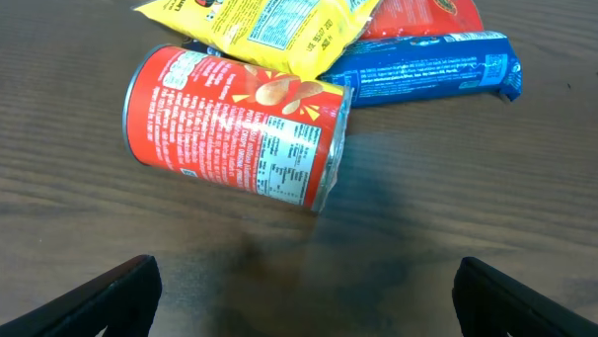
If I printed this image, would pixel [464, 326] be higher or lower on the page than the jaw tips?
lower
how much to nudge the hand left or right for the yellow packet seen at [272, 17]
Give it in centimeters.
left: 2 centimeters
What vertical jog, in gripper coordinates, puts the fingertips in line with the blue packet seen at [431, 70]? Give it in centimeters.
up: 3 centimeters
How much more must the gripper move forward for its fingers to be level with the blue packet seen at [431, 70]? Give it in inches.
about 6 inches
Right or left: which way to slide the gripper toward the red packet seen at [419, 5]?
right
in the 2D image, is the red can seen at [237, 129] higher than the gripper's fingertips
yep
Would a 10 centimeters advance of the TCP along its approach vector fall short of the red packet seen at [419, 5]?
yep
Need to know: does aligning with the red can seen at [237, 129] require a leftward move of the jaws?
yep
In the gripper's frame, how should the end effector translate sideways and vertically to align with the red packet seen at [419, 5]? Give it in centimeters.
right: 9 centimeters, then up: 7 centimeters
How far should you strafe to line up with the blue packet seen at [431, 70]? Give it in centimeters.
right: 9 centimeters
